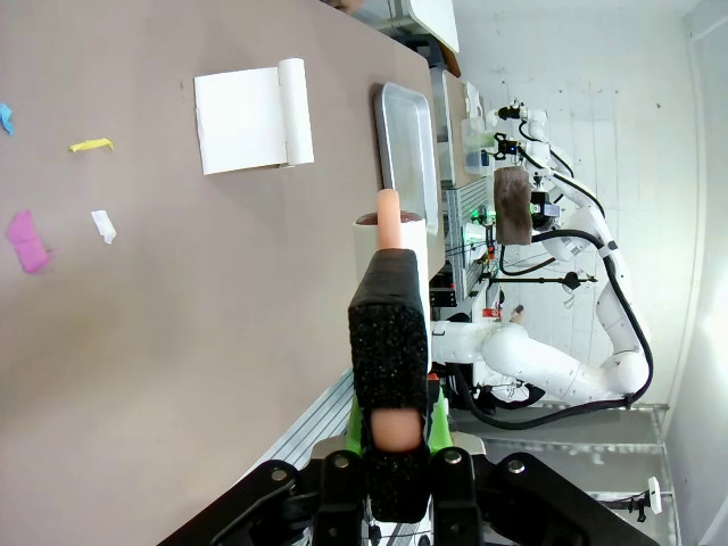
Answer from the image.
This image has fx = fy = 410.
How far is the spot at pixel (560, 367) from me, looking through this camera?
93.9 cm.
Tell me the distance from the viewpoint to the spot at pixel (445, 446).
10.9 cm.
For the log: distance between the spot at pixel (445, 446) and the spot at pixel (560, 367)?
96.9 cm.
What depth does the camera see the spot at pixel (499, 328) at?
102.3 cm.
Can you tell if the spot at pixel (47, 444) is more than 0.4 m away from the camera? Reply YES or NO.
NO.
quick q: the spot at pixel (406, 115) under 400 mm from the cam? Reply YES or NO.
NO.
